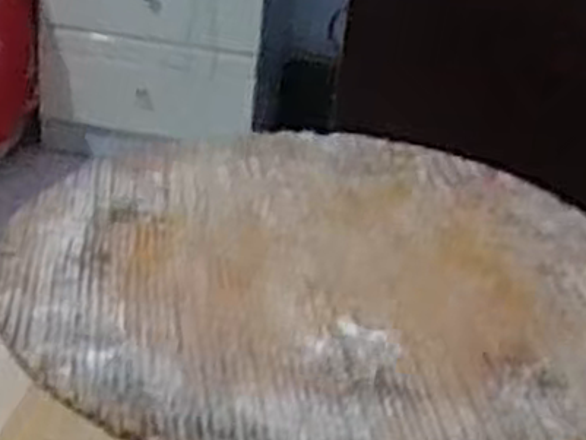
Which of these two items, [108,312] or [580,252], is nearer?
[108,312]

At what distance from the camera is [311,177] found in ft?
2.331

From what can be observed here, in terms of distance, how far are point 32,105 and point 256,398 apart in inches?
68.94

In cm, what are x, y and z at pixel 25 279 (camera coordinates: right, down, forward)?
(-14.2, 3.2, 57.4)

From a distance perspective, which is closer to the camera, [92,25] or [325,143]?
[325,143]

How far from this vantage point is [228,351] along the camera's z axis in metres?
0.526

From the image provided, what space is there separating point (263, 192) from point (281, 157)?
0.060 meters

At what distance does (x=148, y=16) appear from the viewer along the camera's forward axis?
2077 mm

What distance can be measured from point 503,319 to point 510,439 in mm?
101

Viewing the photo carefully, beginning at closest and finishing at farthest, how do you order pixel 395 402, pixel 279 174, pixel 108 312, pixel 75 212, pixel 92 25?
pixel 395 402 → pixel 108 312 → pixel 75 212 → pixel 279 174 → pixel 92 25

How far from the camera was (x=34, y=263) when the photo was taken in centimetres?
58.8

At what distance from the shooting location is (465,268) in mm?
619

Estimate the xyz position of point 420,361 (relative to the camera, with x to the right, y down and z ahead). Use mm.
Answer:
(62, 69, 530)

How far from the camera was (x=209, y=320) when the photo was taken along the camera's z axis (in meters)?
0.549

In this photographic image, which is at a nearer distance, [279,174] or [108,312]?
[108,312]

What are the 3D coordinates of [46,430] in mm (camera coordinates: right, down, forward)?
(-151, 129, 658)

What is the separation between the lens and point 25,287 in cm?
56.8

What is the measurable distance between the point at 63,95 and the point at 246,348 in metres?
1.681

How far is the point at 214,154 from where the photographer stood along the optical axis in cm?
73.6

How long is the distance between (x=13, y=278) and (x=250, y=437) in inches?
7.04

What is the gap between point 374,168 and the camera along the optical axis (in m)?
0.734

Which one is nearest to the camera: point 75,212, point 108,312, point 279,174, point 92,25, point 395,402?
point 395,402

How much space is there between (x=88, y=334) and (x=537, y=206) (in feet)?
1.046
